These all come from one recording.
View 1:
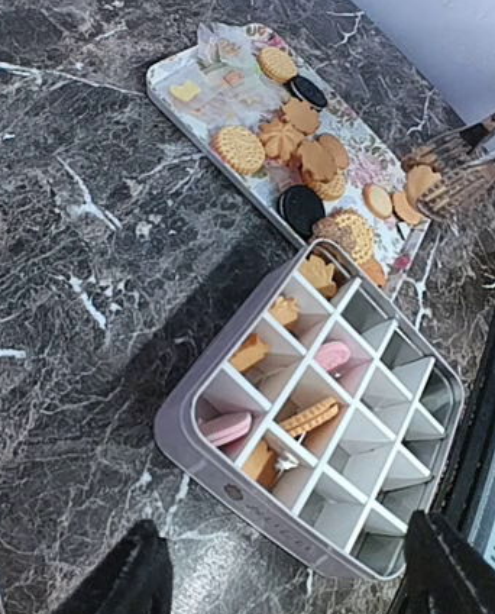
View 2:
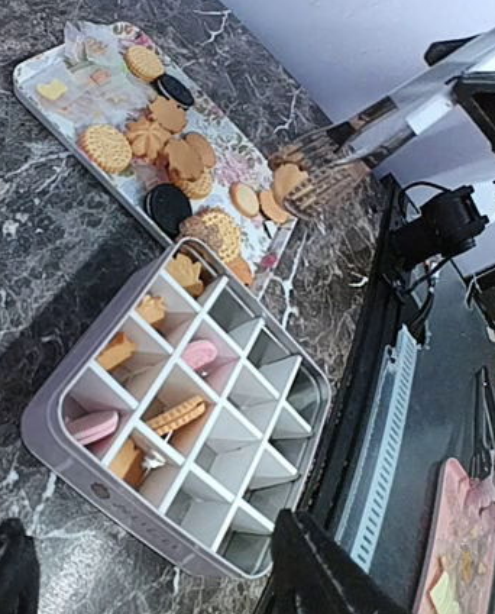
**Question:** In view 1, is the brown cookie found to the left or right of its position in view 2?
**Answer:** right

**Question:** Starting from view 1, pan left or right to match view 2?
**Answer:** right

